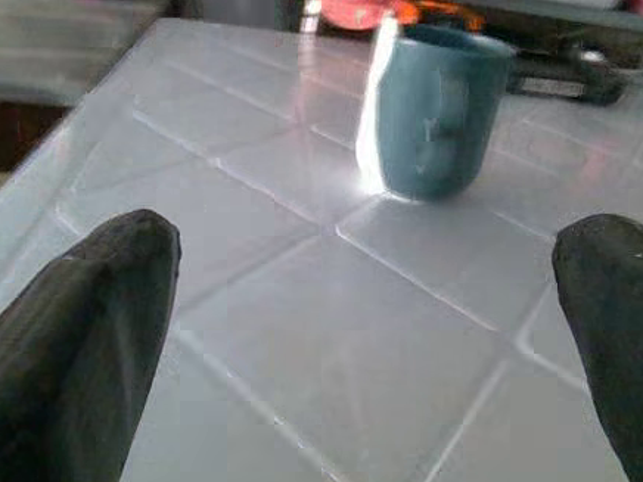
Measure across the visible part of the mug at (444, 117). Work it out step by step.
Actual size ~ 7.2 cm
Edges: (365, 100), (492, 128)
Size in pixels = sqrt((492 - 365)**2 + (128 - 100)**2) = 130 px
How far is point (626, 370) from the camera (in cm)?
7.9
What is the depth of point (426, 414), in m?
0.198
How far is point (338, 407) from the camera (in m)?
0.195
